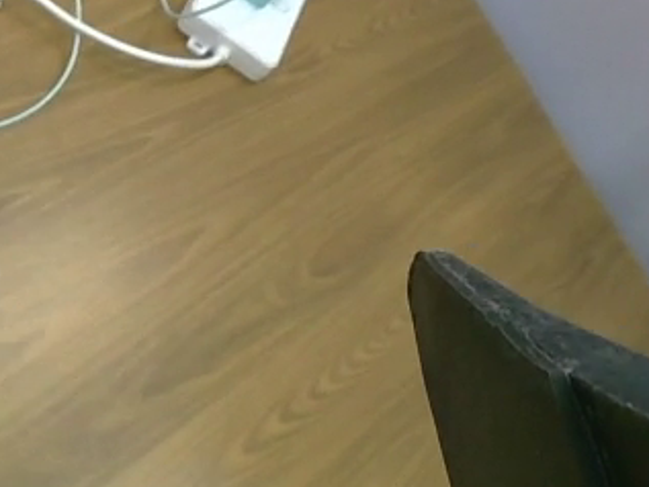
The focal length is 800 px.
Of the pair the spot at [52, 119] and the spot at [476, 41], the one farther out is the spot at [476, 41].
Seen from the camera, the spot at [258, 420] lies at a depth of 526 millimeters.
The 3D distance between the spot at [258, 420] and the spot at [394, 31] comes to 383 millimeters.
